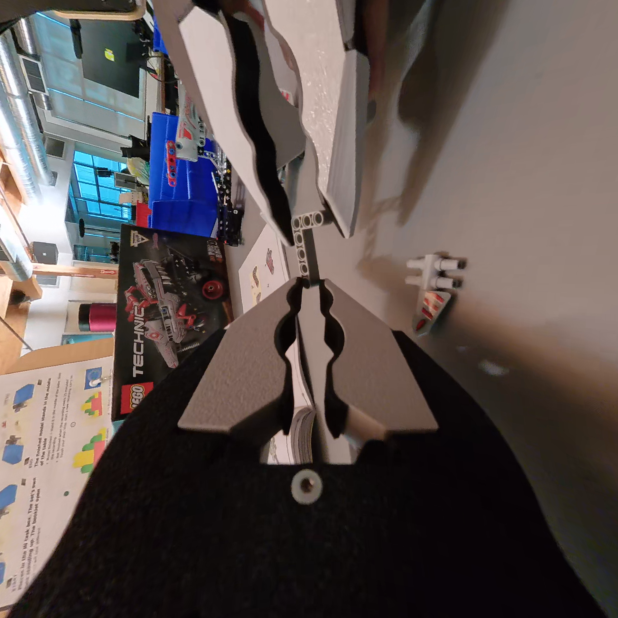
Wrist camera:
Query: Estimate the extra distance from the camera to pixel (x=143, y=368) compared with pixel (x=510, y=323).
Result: 20.3 centimeters
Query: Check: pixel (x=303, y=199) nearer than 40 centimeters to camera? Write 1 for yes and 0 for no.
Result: 1
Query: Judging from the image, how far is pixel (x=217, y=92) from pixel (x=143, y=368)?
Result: 29.1 centimeters
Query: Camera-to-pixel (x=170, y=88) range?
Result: 280.9 centimeters
